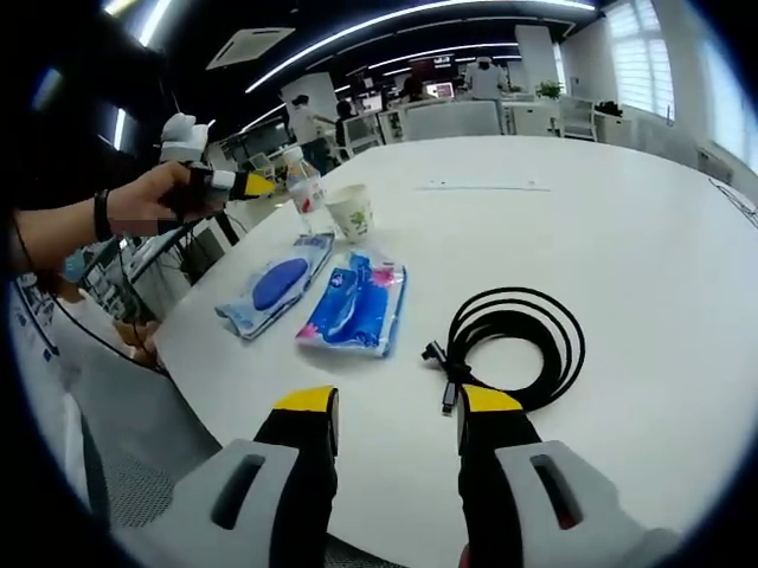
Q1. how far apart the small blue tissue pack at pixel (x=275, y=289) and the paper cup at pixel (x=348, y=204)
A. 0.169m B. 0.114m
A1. A. 0.169m

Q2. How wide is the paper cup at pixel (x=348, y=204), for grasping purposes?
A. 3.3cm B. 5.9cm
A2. B. 5.9cm

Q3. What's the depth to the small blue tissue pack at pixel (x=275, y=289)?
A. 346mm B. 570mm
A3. A. 346mm

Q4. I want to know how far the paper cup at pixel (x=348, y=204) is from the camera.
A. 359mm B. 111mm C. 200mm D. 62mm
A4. A. 359mm

